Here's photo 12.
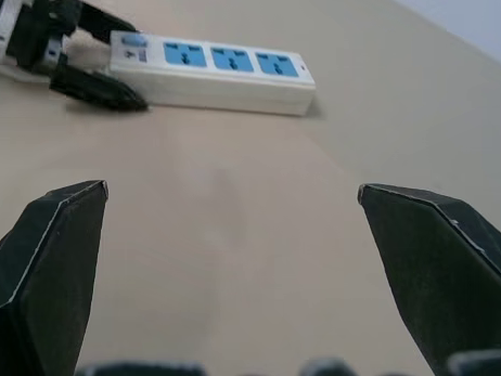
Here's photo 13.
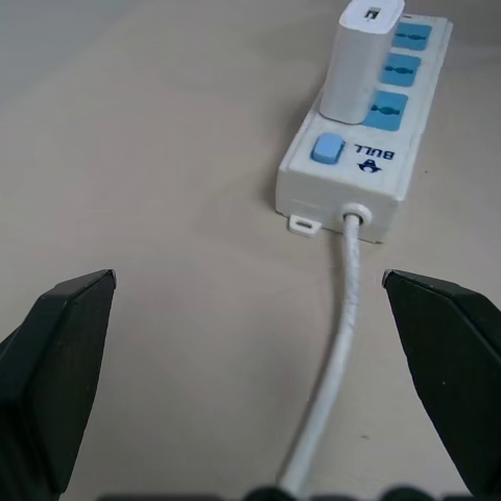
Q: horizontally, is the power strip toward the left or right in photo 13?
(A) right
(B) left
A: A
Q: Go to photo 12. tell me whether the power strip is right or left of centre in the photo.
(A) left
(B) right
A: A
